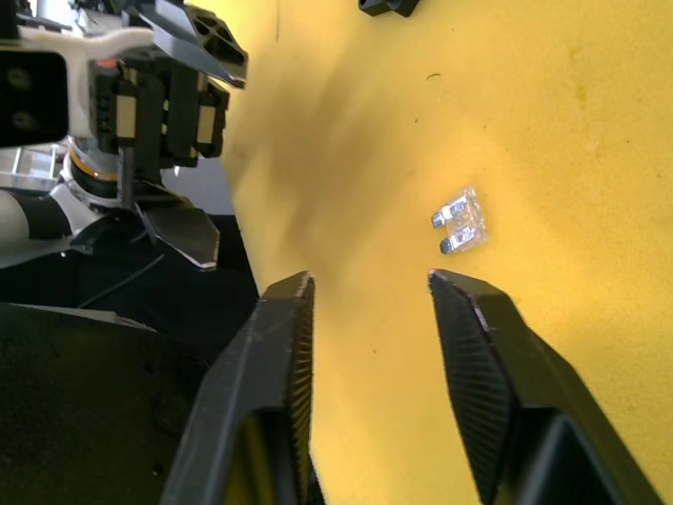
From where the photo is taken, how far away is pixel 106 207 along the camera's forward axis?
358mm

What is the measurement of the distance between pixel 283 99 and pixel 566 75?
173mm

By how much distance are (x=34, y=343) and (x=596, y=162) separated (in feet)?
0.969

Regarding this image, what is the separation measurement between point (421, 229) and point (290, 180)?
0.350ft

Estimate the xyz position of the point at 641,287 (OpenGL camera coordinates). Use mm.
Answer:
(70, -10, -95)

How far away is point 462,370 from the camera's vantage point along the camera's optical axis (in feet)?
0.261

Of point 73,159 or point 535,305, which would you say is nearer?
point 535,305

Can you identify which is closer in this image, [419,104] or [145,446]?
[419,104]

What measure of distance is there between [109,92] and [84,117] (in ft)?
0.080

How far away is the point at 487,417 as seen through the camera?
0.068 meters

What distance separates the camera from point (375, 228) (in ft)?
0.569

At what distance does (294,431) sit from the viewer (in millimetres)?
61

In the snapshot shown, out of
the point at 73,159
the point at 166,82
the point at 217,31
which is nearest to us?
the point at 217,31

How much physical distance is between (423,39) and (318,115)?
2.90 inches

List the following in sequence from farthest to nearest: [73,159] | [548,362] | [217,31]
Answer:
[73,159], [217,31], [548,362]

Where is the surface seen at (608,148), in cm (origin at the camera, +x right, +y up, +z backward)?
(6.7, 2.4, -10.3)

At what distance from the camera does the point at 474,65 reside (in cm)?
13.8

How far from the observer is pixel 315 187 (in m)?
0.214

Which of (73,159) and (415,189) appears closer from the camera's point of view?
(415,189)

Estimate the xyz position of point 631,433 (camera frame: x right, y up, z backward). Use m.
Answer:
(0.067, -0.043, -0.094)

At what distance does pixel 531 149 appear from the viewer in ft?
0.393

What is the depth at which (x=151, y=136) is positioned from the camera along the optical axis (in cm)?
19.1

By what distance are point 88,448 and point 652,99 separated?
282 millimetres
